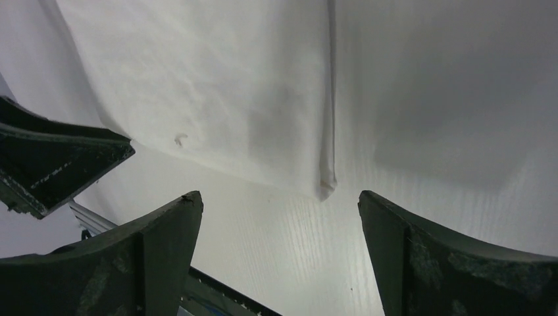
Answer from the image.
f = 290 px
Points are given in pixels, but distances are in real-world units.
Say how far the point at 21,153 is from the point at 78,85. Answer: 17.9 cm.
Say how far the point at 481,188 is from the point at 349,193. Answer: 7.3 cm.
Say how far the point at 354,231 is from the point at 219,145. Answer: 12.8 cm.
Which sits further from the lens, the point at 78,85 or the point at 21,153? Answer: The point at 78,85.
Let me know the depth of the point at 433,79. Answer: 12.9 cm.
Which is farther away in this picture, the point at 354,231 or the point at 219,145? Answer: The point at 219,145.
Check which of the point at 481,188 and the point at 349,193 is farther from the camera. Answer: The point at 349,193.
